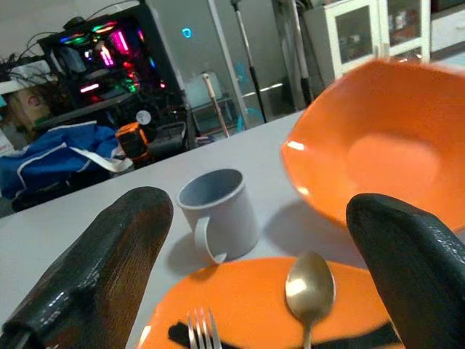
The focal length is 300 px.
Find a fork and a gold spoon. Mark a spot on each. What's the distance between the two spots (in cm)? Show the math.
Fork: at (202, 331), depth ≈ 26.0 cm
Gold spoon: at (310, 281), depth ≈ 26.0 cm
Difference in the image plane ≈ 10.5 cm
Depth difference = 26.0 - 26.0 = 0.0 cm
Total distance = sqrt(difference in the image plane^2 + depth difference^2) = sqrt(10.5^2 + 0.0^2) = 10.5 cm
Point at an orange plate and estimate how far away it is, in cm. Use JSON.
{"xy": [383, 131], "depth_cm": 34.3}
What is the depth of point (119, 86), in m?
1.131
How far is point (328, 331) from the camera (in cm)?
22.8
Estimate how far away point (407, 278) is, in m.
0.071
